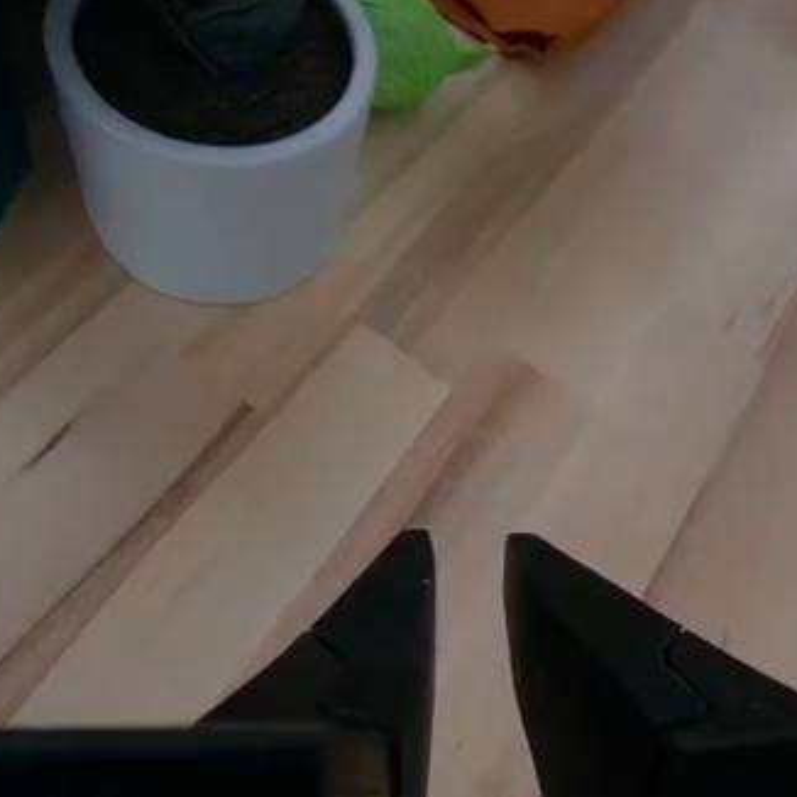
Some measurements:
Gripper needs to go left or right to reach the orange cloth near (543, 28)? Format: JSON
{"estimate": "right"}
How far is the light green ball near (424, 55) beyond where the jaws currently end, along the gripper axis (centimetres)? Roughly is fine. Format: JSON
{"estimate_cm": 25}
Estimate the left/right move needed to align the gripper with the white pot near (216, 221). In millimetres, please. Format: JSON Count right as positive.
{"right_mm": -65}
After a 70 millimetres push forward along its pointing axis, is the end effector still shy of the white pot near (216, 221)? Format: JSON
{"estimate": true}
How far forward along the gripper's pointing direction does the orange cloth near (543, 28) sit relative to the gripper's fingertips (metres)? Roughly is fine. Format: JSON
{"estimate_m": 0.30}
